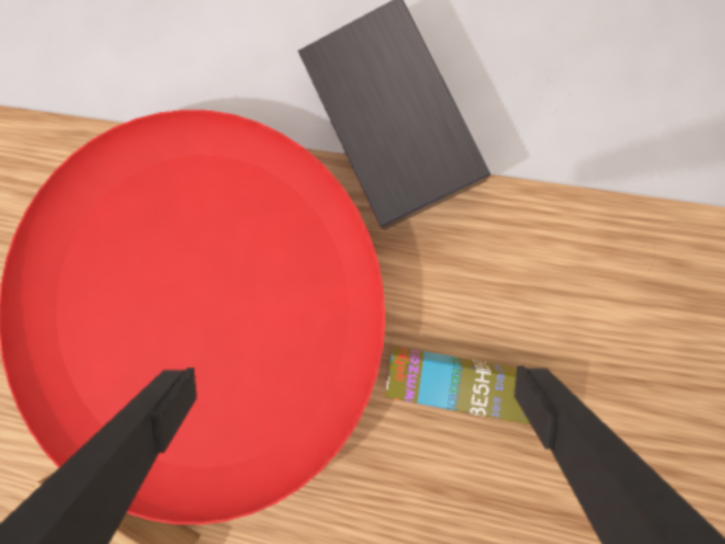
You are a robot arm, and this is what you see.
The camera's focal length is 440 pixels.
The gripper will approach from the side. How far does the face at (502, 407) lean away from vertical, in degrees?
90

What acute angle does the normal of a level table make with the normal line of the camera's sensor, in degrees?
8

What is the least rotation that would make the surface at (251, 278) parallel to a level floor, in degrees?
0

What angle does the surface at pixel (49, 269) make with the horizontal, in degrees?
25

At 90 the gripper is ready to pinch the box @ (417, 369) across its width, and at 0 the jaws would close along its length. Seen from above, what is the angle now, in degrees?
8

